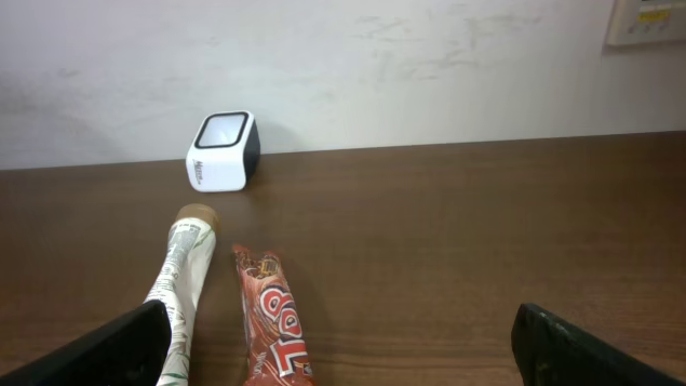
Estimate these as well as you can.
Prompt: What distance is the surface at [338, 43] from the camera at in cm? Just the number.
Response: 54.8

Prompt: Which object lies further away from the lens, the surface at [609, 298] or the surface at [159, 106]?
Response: surface at [159, 106]

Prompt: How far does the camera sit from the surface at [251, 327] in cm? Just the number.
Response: 29.7

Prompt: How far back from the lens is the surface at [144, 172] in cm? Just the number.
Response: 63.0

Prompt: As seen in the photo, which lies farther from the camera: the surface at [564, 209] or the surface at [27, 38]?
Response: surface at [27, 38]

